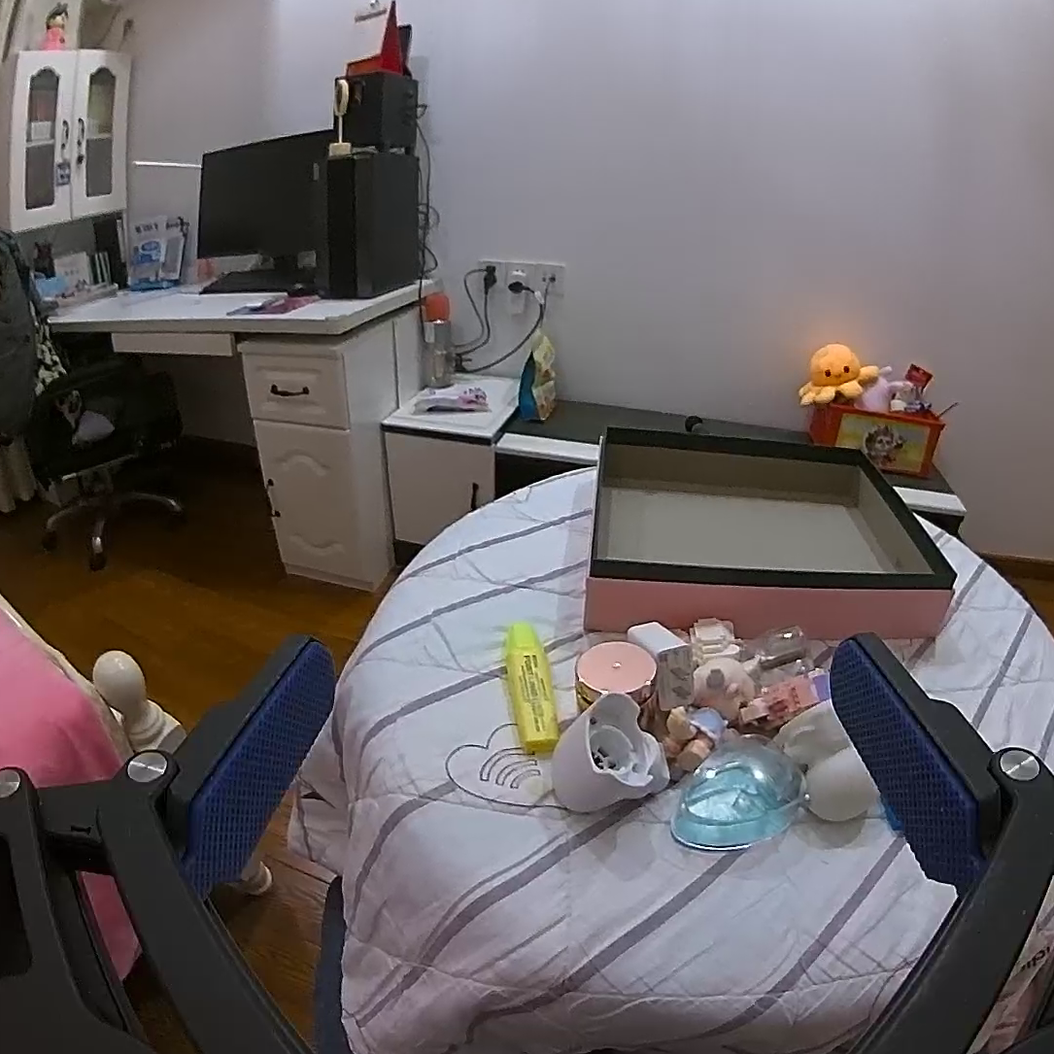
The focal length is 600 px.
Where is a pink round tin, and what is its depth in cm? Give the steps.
Location: (614, 672)
Endpoints: (575, 678), (656, 669)
Size in the image = √((656 − 575)² + (678 − 669)²) = 81 px
Physical size ≈ 4.5 cm
Distance from the camera = focal length × physical size / size in the image = 600 × 4.5 / 81 = 33.3 cm
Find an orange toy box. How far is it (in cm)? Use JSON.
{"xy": [879, 434], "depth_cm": 137.5}
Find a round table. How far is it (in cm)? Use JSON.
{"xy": [573, 896], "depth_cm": 22.9}
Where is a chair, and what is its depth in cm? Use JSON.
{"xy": [97, 429], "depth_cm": 135.0}
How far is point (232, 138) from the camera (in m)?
1.570
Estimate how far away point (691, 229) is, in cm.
147.6
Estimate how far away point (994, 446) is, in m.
1.519
